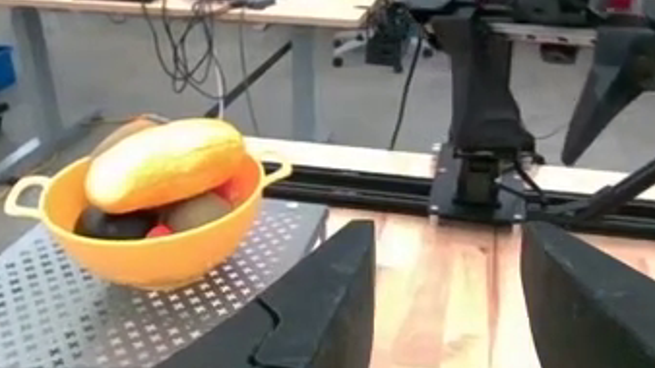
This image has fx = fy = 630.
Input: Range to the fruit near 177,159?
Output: approximately 42.2 centimeters
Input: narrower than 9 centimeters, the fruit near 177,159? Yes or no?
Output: yes
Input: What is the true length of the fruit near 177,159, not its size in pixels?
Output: approximately 10.7 centimeters
